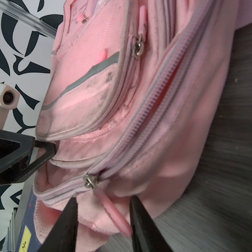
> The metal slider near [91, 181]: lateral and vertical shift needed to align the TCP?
Correction is 0.007 m left and 0.013 m up.
